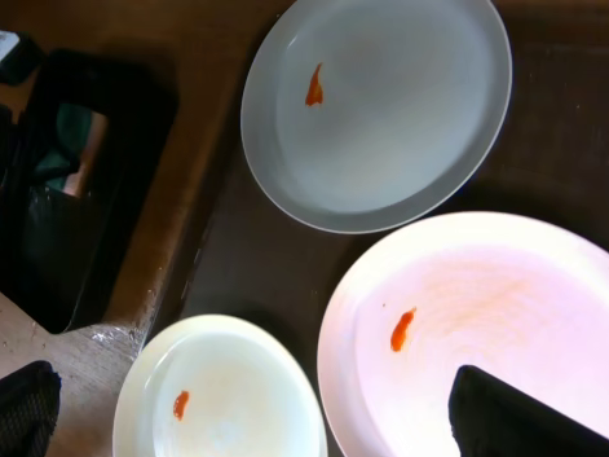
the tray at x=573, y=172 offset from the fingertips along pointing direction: 17.1 cm
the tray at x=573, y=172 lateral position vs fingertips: right by 19.2 cm
